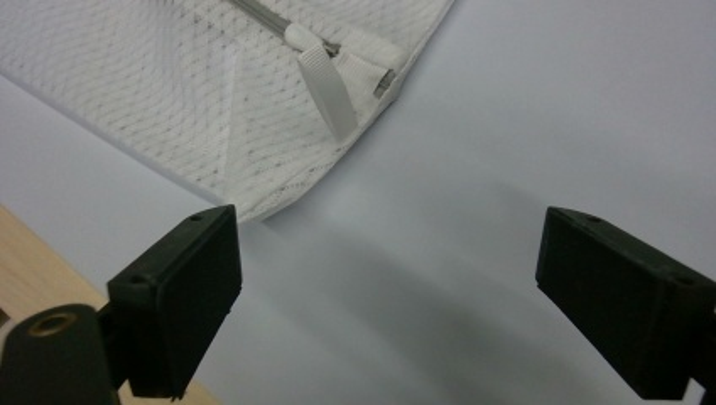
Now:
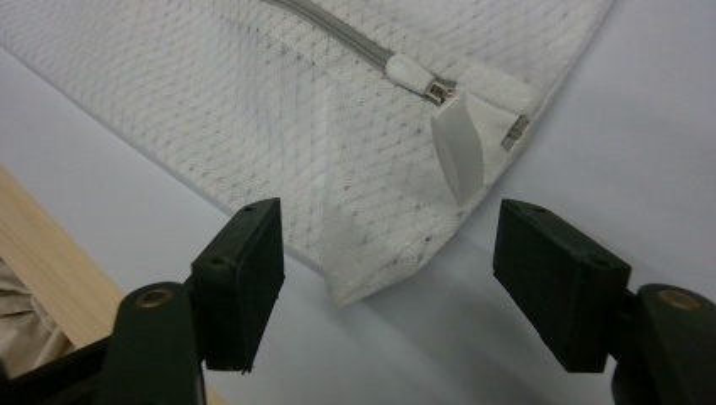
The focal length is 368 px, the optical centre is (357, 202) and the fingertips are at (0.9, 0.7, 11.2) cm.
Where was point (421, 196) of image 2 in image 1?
[308, 137]
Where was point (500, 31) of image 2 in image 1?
[378, 4]
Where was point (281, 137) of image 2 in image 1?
[193, 95]
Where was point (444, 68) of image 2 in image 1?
[332, 34]
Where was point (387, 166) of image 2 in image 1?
[282, 115]
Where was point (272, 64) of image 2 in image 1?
[185, 32]
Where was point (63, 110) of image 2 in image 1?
out of view
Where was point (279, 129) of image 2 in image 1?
[191, 87]
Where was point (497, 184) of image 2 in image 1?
[372, 127]
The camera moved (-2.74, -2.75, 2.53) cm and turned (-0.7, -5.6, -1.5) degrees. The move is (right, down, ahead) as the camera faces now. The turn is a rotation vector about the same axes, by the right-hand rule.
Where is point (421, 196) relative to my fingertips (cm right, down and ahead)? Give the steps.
Match in image 1: (308, 137)
Lens distortion: small
With the camera's turn undone = (308, 137) rotated by (0.7, 5.6, 1.5) degrees = (346, 132)
Disparity in x = 346 - 421 = -75 px
Pixels from centre = 346 - 357 = -11 px
Depth = (focal length · move right - pixels from centre · move ahead) / disparity = (368 · (-2.74) - (-11) · 2.53) / (-75) = (-1008.32 - (-27.83)) / (-75) = -980.49 / (-75) = 13.1 cm
Right of the camera = (x - centre x) · depth / focal length = (421 - 357) · 13.1 / 368 = 2.3 cm
Down from the camera = (y - centre y) · depth / focal length = (196 - 202) · 13.1 / 368 = -0.2 cm
From the fingertips = (right, down, depth) - fingertips = (2.3, -0.2, 13.1) - (0.9, 0.7, 11.2) = (1.4, -0.9, 1.9) cm
Would closing now pinch that exact spot? no
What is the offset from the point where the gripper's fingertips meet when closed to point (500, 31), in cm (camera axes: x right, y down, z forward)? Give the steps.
Match in image 1: (378, 4)
Lens distortion: small
With the camera's turn undone = (378, 4) rotated by (0.7, 5.6, 1.5) degrees = (420, -3)
Disparity in x = 420 - 500 = -80 px
Pixels from centre = 420 - 357 = 63 px
Depth = (focal length · move right - pixels from centre · move ahead) / disparity = (368 · (-2.74) - 63 · 2.53) / (-80) = (-1008.32 - 159.39) / (-80) = -1167.71 / (-80) = 14.6 cm
Right of the camera = (x - centre x) · depth / focal length = (500 - 357) · 14.6 / 368 = 5.7 cm
Down from the camera = (y - centre y) · depth / focal length = (31 - 202) · 14.6 / 368 = -6.8 cm
From the fingertips = (right, down, depth) - fingertips = (5.7, -6.8, 14.6) - (0.9, 0.7, 11.2) = (4.8, -7.5, 3.4) cm
Would closing now pinch that exact spot? no
